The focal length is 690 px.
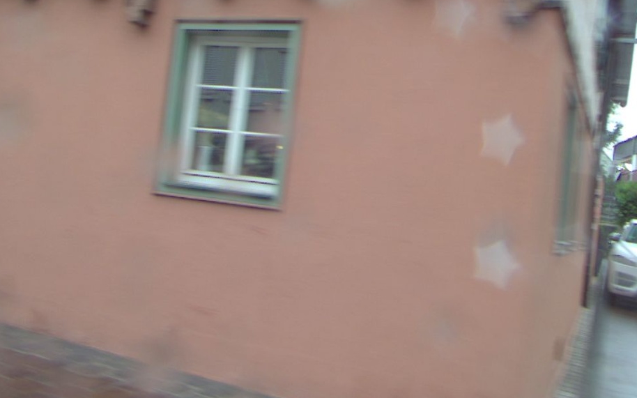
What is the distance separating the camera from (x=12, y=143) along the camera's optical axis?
596 centimetres

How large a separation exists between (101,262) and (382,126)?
98.5 inches

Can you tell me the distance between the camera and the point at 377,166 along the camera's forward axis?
462 cm

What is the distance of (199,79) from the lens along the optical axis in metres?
5.44

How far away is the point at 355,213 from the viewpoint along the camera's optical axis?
4682 millimetres

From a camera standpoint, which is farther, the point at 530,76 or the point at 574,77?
the point at 574,77

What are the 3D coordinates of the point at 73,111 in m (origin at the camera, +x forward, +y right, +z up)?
(5.67, -2.02, 0.70)

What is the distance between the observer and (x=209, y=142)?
5539mm

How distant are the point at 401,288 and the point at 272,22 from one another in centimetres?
206

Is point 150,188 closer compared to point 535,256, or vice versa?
point 535,256

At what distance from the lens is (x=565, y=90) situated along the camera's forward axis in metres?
5.04

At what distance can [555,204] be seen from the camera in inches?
192

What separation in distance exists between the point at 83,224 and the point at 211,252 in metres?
1.23

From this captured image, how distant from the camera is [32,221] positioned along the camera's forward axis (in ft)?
19.0

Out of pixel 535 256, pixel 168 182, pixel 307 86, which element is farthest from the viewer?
pixel 168 182

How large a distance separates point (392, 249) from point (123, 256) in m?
2.20

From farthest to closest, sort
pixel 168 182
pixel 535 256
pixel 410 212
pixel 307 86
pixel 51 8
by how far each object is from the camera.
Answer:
pixel 51 8 → pixel 168 182 → pixel 307 86 → pixel 410 212 → pixel 535 256

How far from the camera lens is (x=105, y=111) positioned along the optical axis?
558 centimetres

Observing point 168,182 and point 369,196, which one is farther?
point 168,182

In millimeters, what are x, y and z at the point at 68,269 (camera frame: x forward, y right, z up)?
(5604, -2024, -550)

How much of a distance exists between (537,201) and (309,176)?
1560mm

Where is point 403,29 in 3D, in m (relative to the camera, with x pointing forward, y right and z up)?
(4.58, 0.57, 1.09)

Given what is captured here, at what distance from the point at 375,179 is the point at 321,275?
0.74 metres
